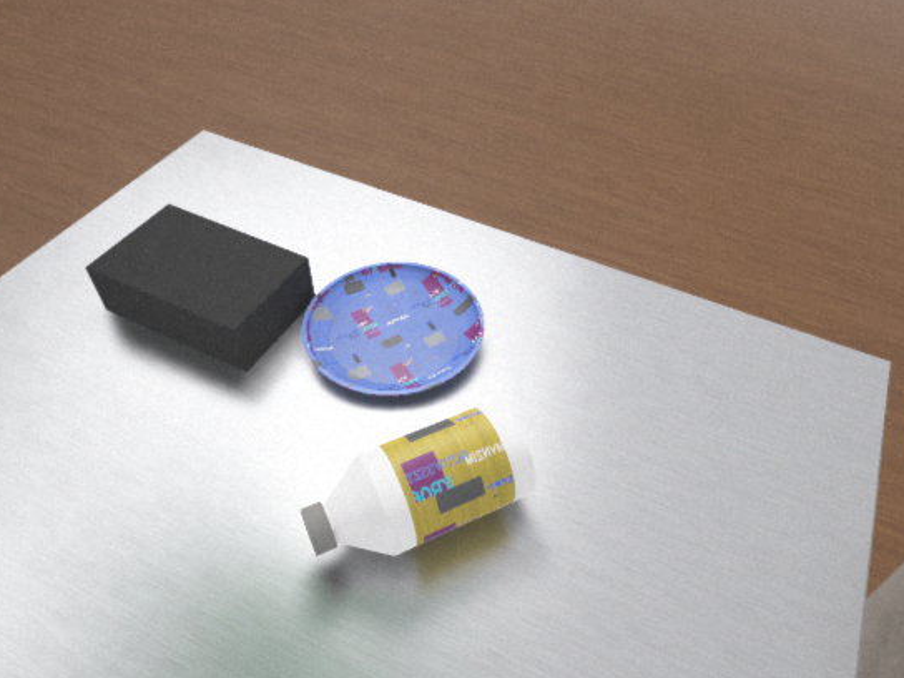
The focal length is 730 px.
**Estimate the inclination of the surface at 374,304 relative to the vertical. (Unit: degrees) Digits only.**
90

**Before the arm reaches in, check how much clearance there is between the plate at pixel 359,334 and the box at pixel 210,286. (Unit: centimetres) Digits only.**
0.7

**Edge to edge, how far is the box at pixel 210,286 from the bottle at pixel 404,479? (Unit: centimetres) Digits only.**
13.9

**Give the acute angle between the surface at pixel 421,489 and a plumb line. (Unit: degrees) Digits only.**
57

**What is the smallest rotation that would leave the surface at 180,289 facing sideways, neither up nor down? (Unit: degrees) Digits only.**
90

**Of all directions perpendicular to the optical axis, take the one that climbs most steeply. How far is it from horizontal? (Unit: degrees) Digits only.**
41

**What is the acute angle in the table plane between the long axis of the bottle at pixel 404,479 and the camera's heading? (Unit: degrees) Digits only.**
65

